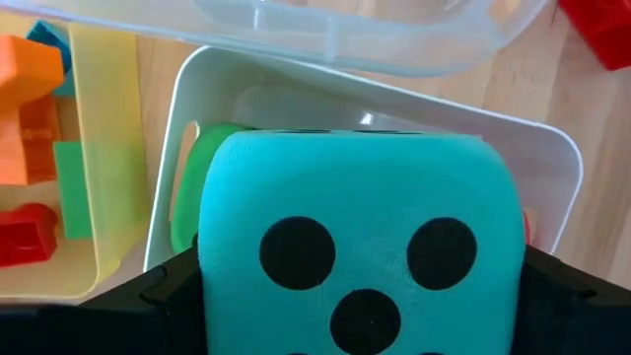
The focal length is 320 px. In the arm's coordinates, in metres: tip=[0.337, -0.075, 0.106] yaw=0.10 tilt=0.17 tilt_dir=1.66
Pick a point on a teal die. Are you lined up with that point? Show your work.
Teal die: at (358, 246)
Where the gripper would land: (347, 235)
Offset right in the picture ≈ -0.001 m
Offset up in the picture ≈ 0.012 m (as if seen from straight overhead; perspective puts the point's pixel below the landing spot)
Picture right, in the arm's axes = (cos(yaw), sin(yaw)) = (cos(0.10), sin(0.10)) = (0.995, 0.100)
Picture up, in the arm's axes = (-sin(yaw), cos(yaw)) = (-0.100, 0.995)
Move = offset right × picture right + offset up × picture up = -0.001 × (0.995, 0.100) + 0.012 × (-0.100, 0.995) = (-0.002, 0.012) m
Target = tip + move = (0.337, -0.075) + (-0.002, 0.012) = (0.335, -0.063) m
Distance to move = √((-0.002)² + 0.012²) = 0.012 m
Lined up (within 0.02 m)? 0.012 < 0.02, so yes
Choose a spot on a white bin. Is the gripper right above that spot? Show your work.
White bin: at (552, 164)
Where the gripper would land: (347, 235)
Offset right in the picture ≈ 0.108 m
Offset up in the picture ≈ 0.017 m
Picture right, in the arm's axes = (cos(yaw), sin(yaw)) = (cos(0.10), sin(0.10)) = (0.995, 0.100)
Picture up, in the arm's axes = (-sin(yaw), cos(yaw)) = (-0.100, 0.995)
Move = offset right × picture right + offset up × picture up = 0.108 × (0.995, 0.100) + 0.017 × (-0.100, 0.995) = (0.106, 0.028) m
Target = tip + move = (0.337, -0.075) + (0.106, 0.028) = (0.443, -0.047) m
Distance to move = √(0.106² + 0.028²) = 0.110 m
Lined up (within 0.02 m)? 0.110 ≥ 0.02, so no
